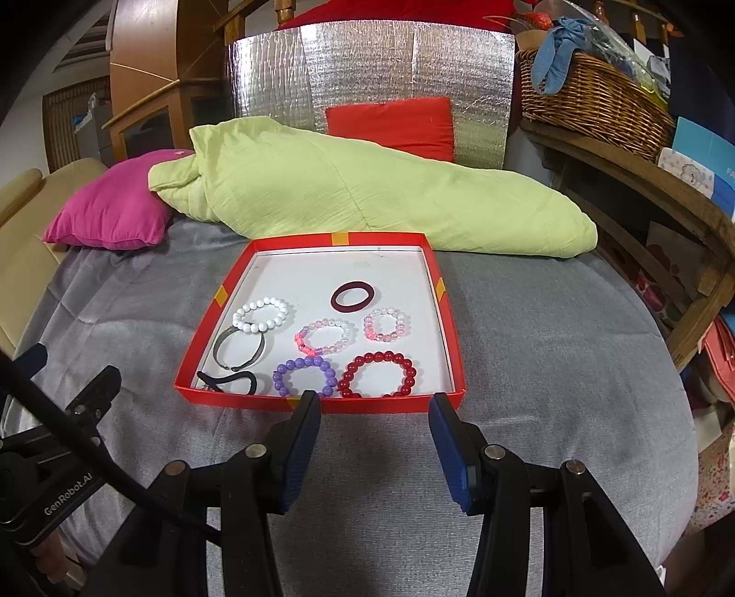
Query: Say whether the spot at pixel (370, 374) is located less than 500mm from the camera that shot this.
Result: yes
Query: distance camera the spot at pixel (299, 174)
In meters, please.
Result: 0.391m
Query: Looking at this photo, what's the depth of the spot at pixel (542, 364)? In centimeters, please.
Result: 26.6cm
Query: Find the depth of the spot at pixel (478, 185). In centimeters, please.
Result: 40.3cm
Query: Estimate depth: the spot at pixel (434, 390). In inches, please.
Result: 9.6in
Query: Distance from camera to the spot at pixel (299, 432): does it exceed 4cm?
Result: yes
